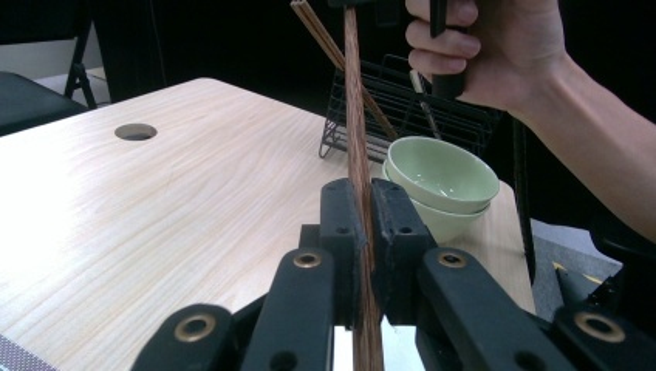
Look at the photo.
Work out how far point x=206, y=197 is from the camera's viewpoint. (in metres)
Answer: 0.367 m
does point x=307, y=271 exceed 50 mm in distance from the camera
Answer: yes
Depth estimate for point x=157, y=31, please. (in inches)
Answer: 53.4 in
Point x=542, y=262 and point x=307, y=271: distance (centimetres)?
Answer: 179.6 cm
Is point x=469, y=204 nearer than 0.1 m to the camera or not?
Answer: no
